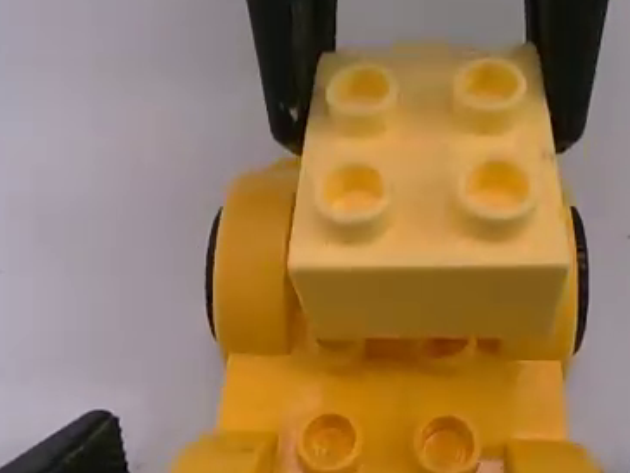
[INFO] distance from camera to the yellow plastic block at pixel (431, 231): 7.9 centimeters
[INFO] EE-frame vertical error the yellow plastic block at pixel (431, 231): up by 3.4 centimeters
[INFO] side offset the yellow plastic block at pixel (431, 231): right by 0.6 centimeters
